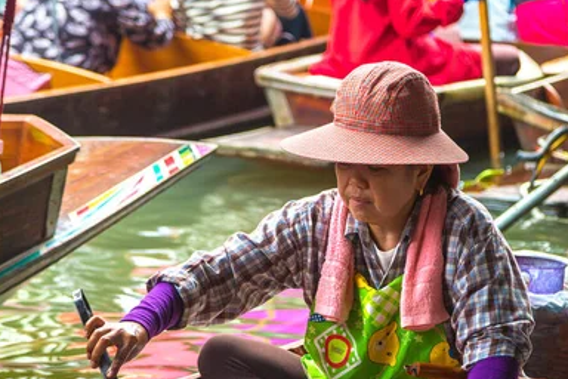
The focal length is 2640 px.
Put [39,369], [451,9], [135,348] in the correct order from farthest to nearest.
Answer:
[451,9] > [39,369] > [135,348]

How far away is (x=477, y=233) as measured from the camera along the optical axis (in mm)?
5507

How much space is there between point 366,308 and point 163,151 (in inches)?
178

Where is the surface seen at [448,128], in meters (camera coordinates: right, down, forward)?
(0.87, -0.33, 13.99)

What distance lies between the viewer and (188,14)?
629 inches

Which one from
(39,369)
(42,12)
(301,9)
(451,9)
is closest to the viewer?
(39,369)

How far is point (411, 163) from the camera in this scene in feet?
17.5

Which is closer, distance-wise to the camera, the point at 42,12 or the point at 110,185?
the point at 110,185

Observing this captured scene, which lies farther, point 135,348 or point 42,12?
point 42,12

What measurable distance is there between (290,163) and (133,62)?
2503mm

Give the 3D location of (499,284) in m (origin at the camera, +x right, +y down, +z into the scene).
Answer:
(0.44, 0.20, 5.43)

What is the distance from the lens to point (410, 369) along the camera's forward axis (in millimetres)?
5569

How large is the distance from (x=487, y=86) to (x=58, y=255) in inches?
181

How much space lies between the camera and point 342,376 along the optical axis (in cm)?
571

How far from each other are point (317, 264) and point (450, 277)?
0.43m

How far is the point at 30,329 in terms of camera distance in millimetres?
9979

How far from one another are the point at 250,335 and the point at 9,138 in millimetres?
1137

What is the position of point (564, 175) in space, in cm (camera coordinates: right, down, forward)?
(116, -6, 1090)

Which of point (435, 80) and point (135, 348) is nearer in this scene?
point (135, 348)

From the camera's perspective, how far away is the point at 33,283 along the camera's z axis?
11.2 m

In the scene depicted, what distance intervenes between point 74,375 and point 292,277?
10.6 feet

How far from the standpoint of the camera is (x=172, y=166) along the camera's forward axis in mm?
9807

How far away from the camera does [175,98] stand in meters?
14.8
